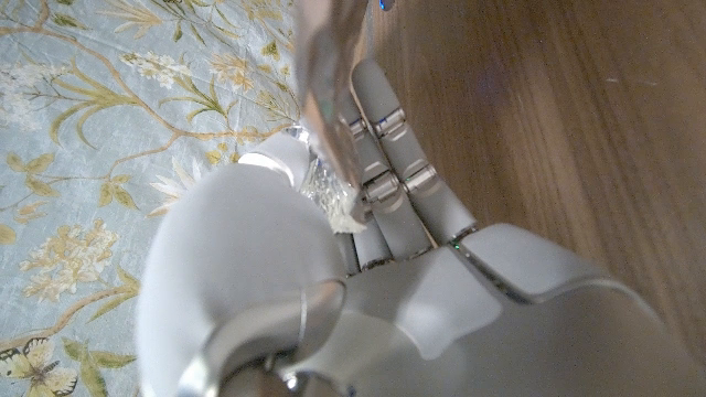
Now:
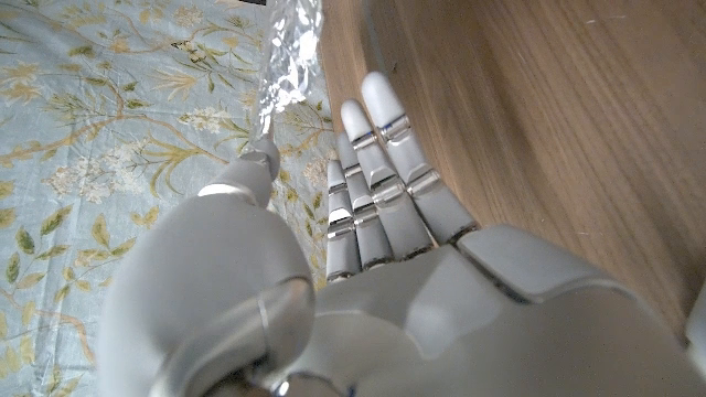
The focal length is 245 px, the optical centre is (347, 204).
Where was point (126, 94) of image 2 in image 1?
[57, 6]
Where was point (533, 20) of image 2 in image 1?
[543, 61]
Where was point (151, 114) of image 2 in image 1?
[85, 39]
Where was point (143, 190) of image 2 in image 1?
[39, 128]
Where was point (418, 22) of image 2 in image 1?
[417, 33]
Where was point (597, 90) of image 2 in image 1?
[602, 168]
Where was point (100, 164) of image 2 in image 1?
out of view
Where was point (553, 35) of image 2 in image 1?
[562, 86]
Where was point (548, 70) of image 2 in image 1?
[549, 125]
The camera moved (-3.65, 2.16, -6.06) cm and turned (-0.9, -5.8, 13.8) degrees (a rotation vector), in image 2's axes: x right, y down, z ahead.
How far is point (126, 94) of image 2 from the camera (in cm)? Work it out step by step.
Same point in image 1: (57, 6)
Lens distortion: small, but non-square pixels can throw off triangulation
Estimated depth: about 52.6 cm
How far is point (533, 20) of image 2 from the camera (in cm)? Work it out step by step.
Same point in image 1: (543, 61)
Lens distortion: small, but non-square pixels can throw off triangulation
Estimated depth: about 23.5 cm
